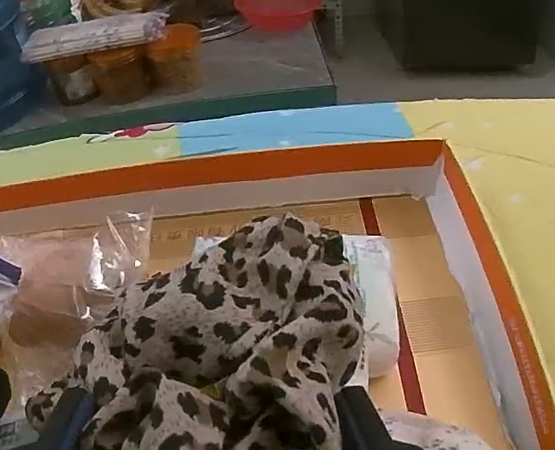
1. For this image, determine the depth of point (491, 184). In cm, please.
about 25.4cm
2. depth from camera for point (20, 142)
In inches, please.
about 34.8in
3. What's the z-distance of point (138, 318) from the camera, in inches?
about 4.8in
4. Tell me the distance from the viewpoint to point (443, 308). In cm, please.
about 20.0cm
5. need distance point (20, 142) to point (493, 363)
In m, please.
about 0.921m
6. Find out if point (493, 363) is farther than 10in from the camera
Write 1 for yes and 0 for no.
0
